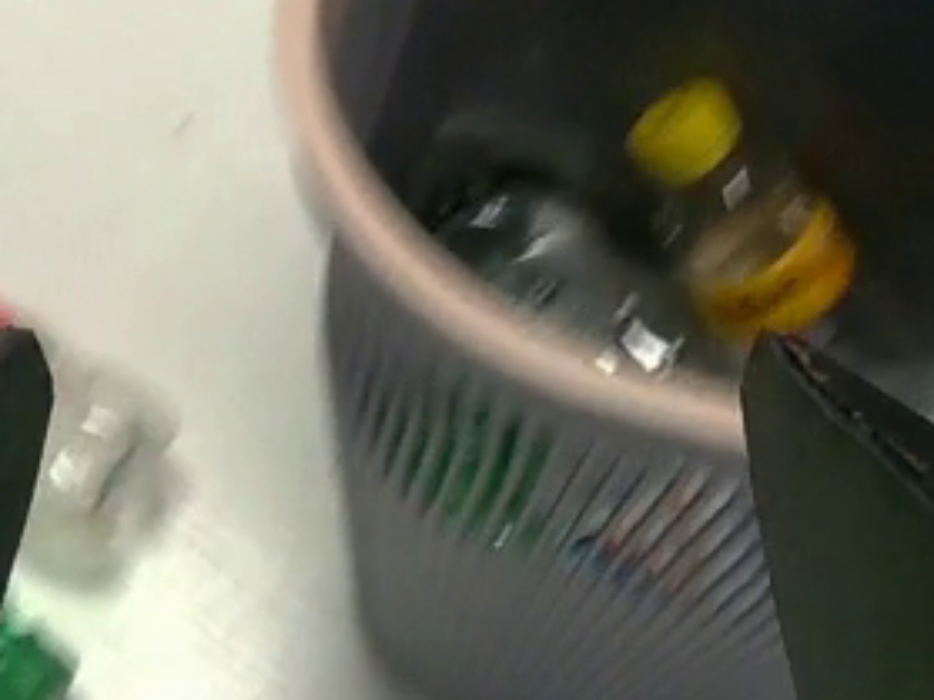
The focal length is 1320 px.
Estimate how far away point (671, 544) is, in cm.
24.9
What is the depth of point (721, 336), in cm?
48.6
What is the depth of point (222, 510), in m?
0.49
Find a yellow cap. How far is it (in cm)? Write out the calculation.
Position in the image: (684, 132)
Endpoints: (650, 170), (728, 91)
Size in the image = √((728 − 650)² + (170 − 91)²) = 111 px
Actual size ≈ 3.9 cm
Distance from the camera = focal length × actual size / size in the image = 1320 × 3.9 / 111 = 46.4 cm
